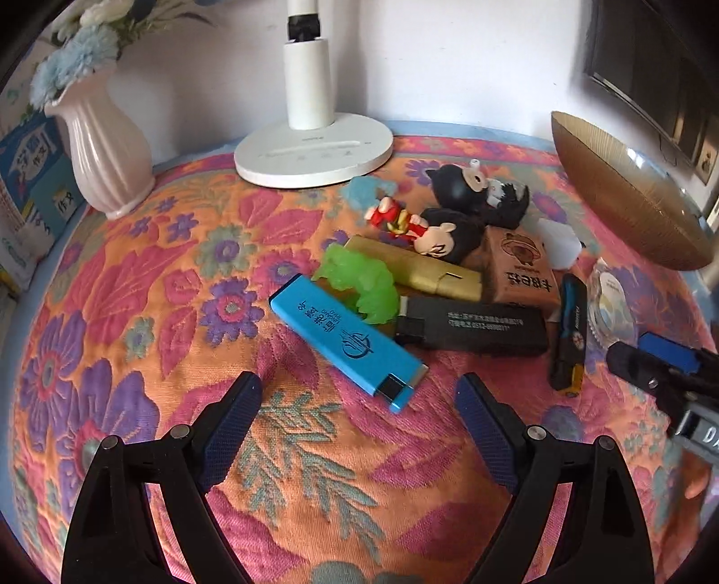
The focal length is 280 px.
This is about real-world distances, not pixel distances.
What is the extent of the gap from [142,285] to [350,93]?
1.080 feet

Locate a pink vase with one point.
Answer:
[108,148]

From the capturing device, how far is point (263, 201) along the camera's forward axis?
0.198 meters

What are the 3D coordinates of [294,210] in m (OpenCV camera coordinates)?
(-0.045, -0.065, 0.190)

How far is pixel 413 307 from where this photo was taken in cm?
12.9

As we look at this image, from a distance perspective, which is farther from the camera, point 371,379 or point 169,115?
point 169,115

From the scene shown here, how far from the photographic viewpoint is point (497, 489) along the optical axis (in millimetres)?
88

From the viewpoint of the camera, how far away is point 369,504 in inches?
3.49

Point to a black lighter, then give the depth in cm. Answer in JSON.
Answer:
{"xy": [477, 328], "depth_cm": 12.2}

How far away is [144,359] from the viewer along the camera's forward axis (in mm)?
121

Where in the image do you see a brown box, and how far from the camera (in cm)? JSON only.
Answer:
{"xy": [524, 274], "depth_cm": 13.1}

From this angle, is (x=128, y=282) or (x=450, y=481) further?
(x=128, y=282)

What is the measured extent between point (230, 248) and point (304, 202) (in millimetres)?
65

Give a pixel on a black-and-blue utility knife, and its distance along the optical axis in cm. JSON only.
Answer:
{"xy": [571, 333], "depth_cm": 11.7}

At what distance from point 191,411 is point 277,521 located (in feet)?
0.214

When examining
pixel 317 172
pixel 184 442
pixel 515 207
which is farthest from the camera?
pixel 317 172

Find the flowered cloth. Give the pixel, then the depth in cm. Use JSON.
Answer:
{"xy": [135, 288], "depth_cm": 14.9}

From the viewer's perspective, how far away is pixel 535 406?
0.357ft

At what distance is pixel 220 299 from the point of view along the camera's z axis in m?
0.145

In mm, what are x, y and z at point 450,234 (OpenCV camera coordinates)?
(51, -35, 139)

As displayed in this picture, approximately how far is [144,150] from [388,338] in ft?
1.016

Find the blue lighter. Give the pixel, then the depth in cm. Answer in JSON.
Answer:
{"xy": [346, 342], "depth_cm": 11.8}

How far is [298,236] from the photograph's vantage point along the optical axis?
17.4 cm
